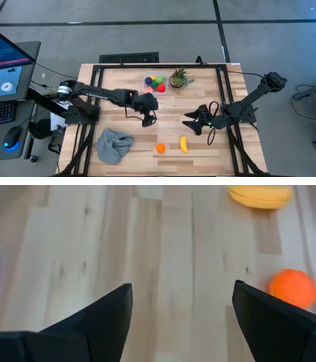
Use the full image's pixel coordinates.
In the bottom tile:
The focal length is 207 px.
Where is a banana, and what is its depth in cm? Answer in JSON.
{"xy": [261, 194], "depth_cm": 28.6}
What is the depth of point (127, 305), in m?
0.09
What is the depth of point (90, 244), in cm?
26.8
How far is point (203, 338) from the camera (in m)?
0.25
